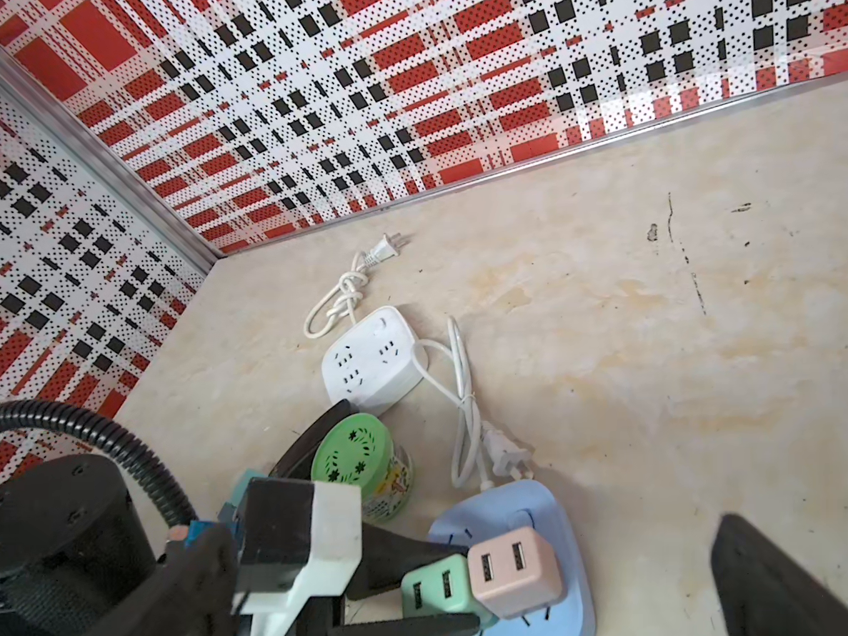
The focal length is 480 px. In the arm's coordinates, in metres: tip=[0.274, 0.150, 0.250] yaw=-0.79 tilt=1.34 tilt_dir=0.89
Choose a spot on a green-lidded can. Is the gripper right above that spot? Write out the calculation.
Green-lidded can: at (357, 460)
Where the gripper would land: below the picture
Error right in the picture ≈ -0.176 m
Error up in the picture ≈ 0.153 m
Picture right, in the arm's axes = (cos(yaw), sin(yaw)) = (cos(-0.79), sin(-0.79)) = (0.704, -0.710)
Picture up, in the arm's axes = (-sin(yaw), cos(yaw)) = (0.710, 0.704)
Move = error right · picture right + error up · picture up = -0.176 · (0.704, -0.710) + 0.153 · (0.710, 0.704) = (-0.015, 0.233) m
New position = tip + move = (0.274, 0.150) + (-0.015, 0.233) = (0.259, 0.383) m
Distance to move = √((-0.015)² + 0.233²) = 0.233 m
Lined up (within 0.02 m)? 0.233 ≥ 0.02, so no
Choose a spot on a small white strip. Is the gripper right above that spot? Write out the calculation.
Small white strip: at (371, 360)
Where the gripper would land: below the picture
Error right in the picture ≈ -0.191 m
Error up in the picture ≈ 0.261 m
Picture right, in the arm's axes = (cos(yaw), sin(yaw)) = (cos(-0.79), sin(-0.79)) = (0.704, -0.710)
Picture up, in the arm's axes = (-sin(yaw), cos(yaw)) = (0.710, 0.704)
Move = error right · picture right + error up · picture up = -0.191 · (0.704, -0.710) + 0.261 · (0.710, 0.704) = (0.051, 0.319) m
New position = tip + move = (0.274, 0.150) + (0.051, 0.319) = (0.325, 0.469) m
Distance to move = √(0.051² + 0.319²) = 0.323 m
Lined up (within 0.02 m)? 0.323 ≥ 0.02, so no
